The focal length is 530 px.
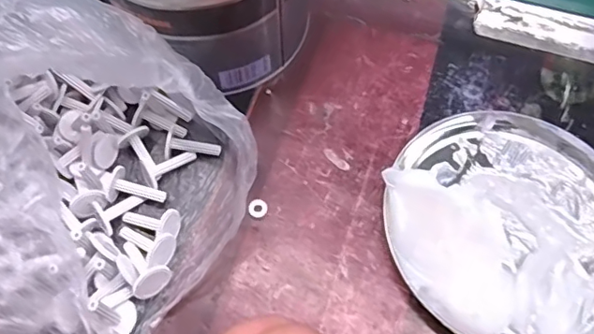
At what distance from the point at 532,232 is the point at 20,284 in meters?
0.266

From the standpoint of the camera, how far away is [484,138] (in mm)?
320

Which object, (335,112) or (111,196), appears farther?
(335,112)

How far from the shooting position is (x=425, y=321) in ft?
0.923

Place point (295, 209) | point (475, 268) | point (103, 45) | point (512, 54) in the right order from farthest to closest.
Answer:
point (512, 54), point (295, 209), point (475, 268), point (103, 45)

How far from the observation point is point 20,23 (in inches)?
8.72

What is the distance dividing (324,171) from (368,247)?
4.9 cm

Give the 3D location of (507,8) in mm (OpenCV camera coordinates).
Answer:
(144, -110, 363)

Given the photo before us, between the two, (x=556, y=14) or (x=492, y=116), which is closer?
(x=492, y=116)

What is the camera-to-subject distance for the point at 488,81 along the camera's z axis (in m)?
0.338

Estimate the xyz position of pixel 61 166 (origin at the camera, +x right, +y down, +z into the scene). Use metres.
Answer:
(-0.139, -0.001, 0.302)

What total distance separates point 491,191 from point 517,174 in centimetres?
2.1

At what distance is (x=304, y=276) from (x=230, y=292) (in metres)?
0.040

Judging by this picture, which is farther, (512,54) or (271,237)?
(512,54)

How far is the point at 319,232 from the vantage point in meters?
0.299

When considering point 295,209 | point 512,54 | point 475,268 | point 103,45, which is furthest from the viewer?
point 512,54

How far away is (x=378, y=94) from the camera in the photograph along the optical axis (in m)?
0.334

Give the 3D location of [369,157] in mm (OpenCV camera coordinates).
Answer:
(42, -7, 317)

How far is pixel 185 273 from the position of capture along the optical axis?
283 mm

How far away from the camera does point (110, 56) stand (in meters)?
0.240

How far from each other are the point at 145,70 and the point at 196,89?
2.7 cm

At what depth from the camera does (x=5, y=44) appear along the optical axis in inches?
8.54

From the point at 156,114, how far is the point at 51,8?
104mm
